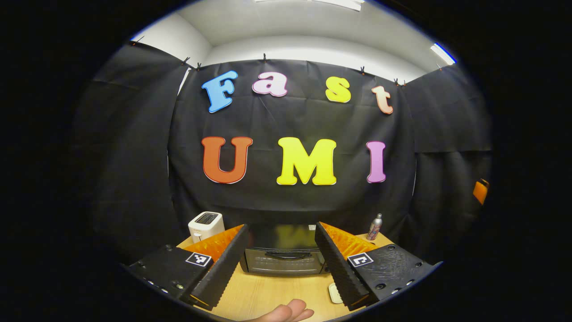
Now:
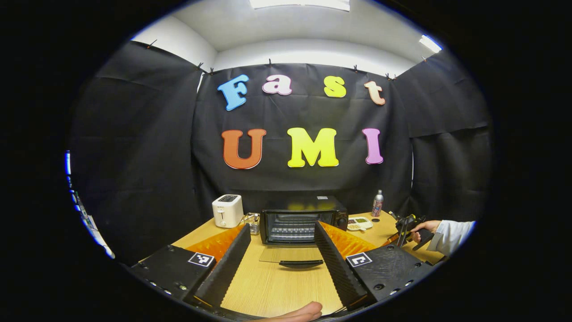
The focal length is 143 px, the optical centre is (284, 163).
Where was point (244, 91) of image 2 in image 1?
[231, 90]
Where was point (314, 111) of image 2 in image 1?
[312, 117]
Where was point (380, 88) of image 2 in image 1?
[388, 95]
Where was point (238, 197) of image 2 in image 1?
[219, 215]
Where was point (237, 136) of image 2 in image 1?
[218, 144]
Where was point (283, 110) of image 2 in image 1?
[274, 115]
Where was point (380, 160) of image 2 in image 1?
[382, 178]
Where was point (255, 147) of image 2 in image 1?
[239, 159]
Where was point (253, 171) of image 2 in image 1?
[236, 186]
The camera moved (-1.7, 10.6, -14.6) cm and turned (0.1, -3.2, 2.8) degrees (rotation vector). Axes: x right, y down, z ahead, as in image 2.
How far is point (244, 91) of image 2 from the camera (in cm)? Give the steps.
Match in image 1: (231, 90)
Lens distortion: too large to triangulate
Depth by eye ≈ 92.1 cm
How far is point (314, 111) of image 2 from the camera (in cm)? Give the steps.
Match in image 1: (312, 117)
Lens distortion: too large to triangulate
Depth by eye ≈ 94.6 cm
